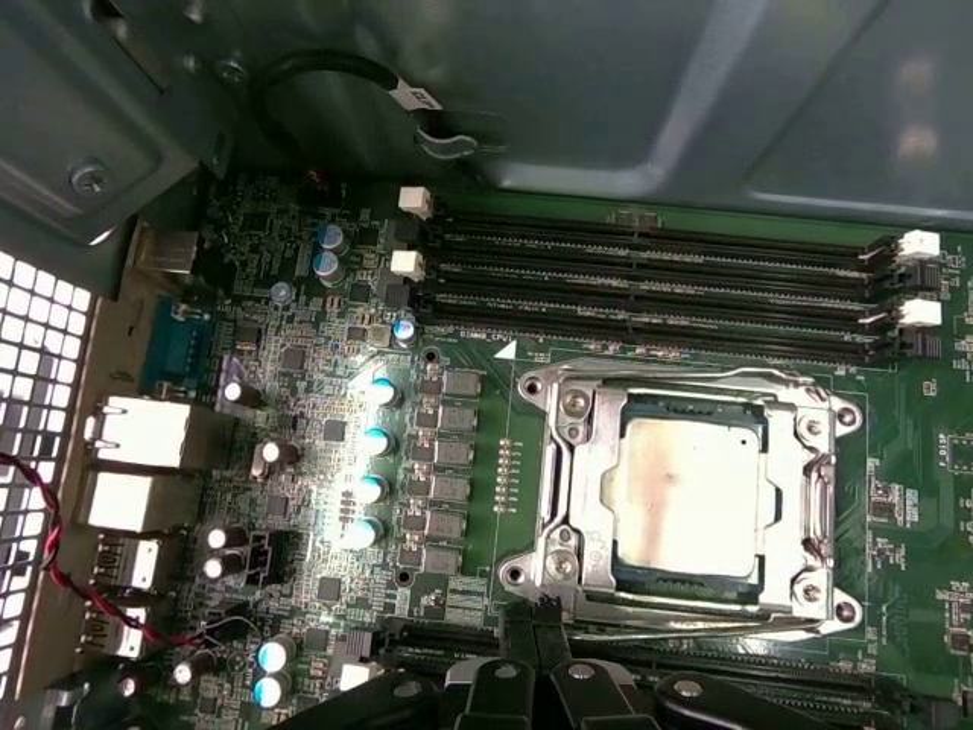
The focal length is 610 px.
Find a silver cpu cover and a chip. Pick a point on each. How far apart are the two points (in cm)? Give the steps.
Silver cpu cover: at (687, 505), depth ≈ 16.9 cm
Chip: at (329, 586), depth ≈ 17.6 cm
Gap across the image ≈ 10.6 cm
Depth gap = 17.6 − 16.9 = 0.7 cm
Distance = √(gap across the image² + depth gap²) = √(10.6² + 0.7²) = 10.6 cm
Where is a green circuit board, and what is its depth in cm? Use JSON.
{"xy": [312, 350], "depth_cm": 18.9}
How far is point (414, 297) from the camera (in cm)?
17.6
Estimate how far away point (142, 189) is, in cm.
14.2
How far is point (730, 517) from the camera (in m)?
0.168
